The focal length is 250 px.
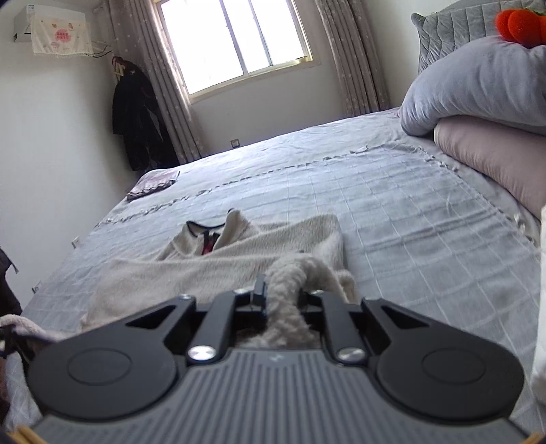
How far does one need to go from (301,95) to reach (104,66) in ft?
6.759

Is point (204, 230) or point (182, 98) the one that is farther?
point (182, 98)

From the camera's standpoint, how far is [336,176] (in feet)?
2.339

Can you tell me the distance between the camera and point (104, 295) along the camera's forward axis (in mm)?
419

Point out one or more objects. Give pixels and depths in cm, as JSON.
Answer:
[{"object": "grey checked bedspread", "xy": [409, 211], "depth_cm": 46.0}]

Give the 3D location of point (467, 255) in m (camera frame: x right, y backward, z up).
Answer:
(0.301, -0.313, -0.055)

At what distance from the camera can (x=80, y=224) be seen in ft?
4.816

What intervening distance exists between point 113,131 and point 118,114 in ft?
0.531

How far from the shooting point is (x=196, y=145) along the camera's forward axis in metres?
2.314

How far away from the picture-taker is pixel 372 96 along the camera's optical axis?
2.061m

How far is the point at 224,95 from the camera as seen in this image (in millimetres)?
2226

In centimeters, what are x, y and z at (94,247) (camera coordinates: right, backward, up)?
(-72.2, -80.8, -10.5)

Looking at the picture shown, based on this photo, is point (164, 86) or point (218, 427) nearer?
point (218, 427)

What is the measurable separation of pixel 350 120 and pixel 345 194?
3.030 feet

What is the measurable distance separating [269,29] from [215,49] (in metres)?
0.581

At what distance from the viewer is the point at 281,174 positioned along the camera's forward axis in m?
0.849

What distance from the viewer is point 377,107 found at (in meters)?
2.094
